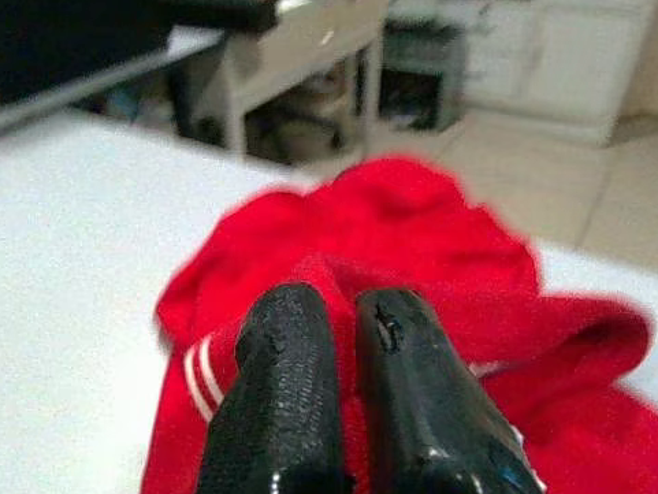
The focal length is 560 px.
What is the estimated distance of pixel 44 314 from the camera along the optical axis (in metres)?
0.32

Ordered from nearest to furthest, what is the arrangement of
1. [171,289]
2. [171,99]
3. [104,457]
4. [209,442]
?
[209,442] < [104,457] < [171,289] < [171,99]

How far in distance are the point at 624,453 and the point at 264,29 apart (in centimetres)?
76.2

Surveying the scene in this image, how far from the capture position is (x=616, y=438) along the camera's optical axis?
237 millimetres

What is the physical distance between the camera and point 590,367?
0.26 m

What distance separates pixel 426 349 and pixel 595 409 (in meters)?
0.21

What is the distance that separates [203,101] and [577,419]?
815 millimetres

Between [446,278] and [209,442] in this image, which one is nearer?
[209,442]

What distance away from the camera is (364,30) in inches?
47.36

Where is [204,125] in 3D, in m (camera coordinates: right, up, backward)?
(-0.215, 0.209, -0.948)

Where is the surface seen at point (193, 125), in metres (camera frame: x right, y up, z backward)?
(-0.219, 0.196, -0.887)

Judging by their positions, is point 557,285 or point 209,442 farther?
point 557,285

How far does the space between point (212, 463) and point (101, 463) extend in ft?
0.70

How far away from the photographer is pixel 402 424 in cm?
6.1

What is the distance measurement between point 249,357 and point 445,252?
29.9 cm

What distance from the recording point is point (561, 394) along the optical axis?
9.84 inches

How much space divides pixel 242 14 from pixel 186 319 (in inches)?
25.49

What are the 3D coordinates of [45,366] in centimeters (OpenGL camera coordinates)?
(-15.4, -6.5, -28.8)

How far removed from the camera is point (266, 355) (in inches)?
2.74

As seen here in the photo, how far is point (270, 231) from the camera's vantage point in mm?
362

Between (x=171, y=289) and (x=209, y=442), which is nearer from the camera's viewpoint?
(x=209, y=442)

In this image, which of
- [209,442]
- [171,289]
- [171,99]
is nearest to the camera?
[209,442]

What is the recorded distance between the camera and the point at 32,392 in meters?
0.27
